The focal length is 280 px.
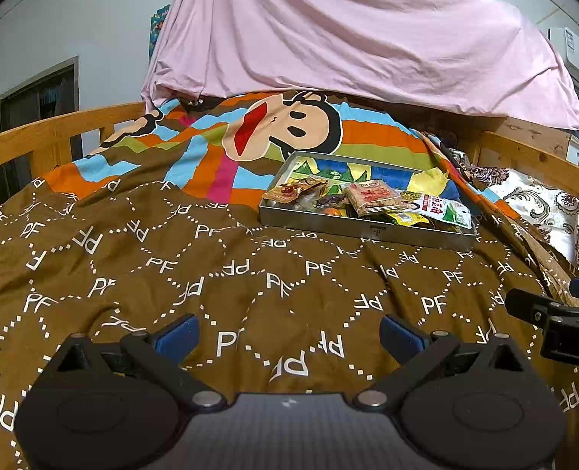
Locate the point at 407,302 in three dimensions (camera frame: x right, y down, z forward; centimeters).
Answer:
(12.3, 6.9, 27.0)

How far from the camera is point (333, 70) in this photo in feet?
2.475

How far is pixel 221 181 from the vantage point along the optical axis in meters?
0.494

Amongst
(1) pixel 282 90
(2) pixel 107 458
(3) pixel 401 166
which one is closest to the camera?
(2) pixel 107 458

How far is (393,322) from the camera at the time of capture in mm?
118

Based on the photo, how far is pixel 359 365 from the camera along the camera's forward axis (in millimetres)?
204

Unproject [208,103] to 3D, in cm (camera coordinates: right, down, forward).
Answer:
(-27.5, -45.0, 86.1)

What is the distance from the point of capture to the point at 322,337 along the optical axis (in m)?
0.226

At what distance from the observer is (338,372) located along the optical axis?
0.631 ft

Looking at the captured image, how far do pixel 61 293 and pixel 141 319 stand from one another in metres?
0.087

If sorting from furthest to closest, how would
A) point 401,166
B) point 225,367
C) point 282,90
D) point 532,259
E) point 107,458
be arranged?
point 282,90 > point 401,166 > point 532,259 > point 225,367 > point 107,458

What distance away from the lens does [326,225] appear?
420mm

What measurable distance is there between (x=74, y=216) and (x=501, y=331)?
0.516 meters

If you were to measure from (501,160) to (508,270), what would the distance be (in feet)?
1.743

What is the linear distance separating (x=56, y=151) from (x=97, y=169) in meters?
0.132

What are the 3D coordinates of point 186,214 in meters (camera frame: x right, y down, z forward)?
(-0.137, -0.029, 0.357)

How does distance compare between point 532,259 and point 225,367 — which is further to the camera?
point 532,259

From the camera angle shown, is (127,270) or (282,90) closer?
(127,270)

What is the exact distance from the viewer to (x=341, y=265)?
0.333 metres

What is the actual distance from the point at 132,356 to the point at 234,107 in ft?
2.534

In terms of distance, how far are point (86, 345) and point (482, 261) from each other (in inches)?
17.59

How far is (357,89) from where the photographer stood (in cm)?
74.6

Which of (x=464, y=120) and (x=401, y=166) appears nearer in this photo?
(x=401, y=166)
